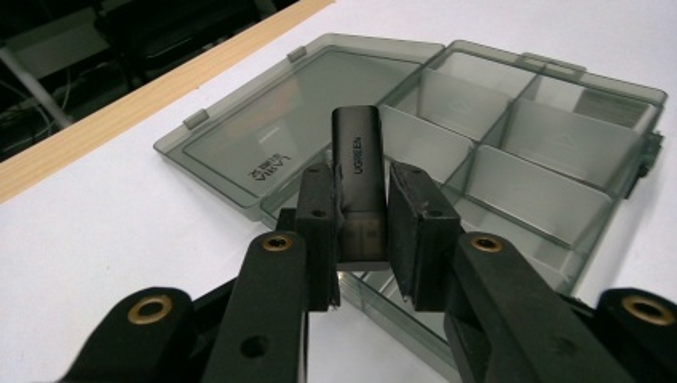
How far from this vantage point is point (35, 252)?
0.219 m

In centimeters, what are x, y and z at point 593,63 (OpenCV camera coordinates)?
(21.4, -10.8, 28.9)

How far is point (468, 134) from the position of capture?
0.786 ft

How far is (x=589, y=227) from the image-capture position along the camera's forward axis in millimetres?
163

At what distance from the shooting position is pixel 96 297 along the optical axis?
0.637 ft

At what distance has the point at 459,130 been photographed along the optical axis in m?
0.243

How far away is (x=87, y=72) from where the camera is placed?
1.588 m

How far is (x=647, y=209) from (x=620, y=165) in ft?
0.121

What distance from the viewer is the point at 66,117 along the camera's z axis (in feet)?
4.340

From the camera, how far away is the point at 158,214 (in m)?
0.231

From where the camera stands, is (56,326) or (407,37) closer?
(56,326)

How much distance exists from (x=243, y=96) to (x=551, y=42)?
0.932 feet

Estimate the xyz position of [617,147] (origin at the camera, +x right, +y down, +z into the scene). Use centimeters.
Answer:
(14.6, -2.3, 18.0)

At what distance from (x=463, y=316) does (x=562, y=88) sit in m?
0.215

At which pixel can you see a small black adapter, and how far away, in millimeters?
(358, 171), 104 millimeters

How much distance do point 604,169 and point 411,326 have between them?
0.150m

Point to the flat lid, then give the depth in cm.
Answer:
(294, 136), 26.2 cm

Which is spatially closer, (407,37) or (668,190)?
(668,190)

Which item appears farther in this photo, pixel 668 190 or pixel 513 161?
pixel 668 190
